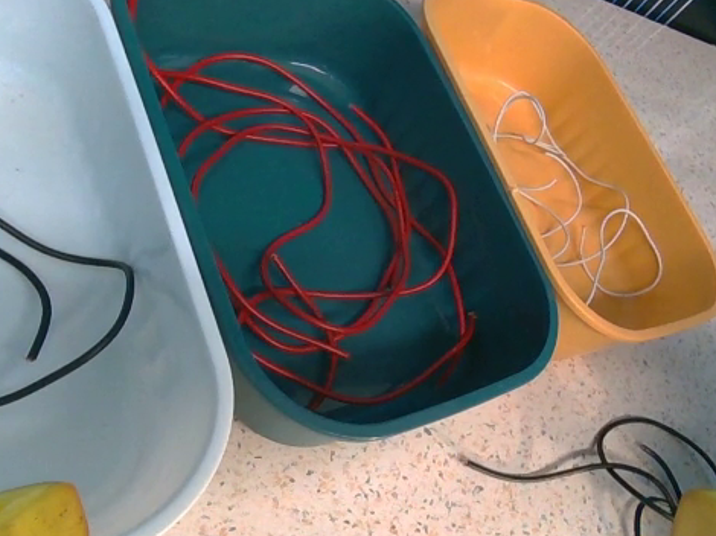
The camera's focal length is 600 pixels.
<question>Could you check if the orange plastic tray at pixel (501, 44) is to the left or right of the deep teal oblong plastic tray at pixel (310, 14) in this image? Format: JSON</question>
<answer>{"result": "right"}</answer>
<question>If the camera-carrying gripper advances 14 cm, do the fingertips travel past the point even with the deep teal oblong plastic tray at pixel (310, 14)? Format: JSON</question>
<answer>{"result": false}</answer>
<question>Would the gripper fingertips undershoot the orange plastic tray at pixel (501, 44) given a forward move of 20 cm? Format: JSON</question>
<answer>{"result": true}</answer>
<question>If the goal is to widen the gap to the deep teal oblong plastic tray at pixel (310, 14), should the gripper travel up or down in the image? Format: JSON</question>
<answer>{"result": "down"}</answer>
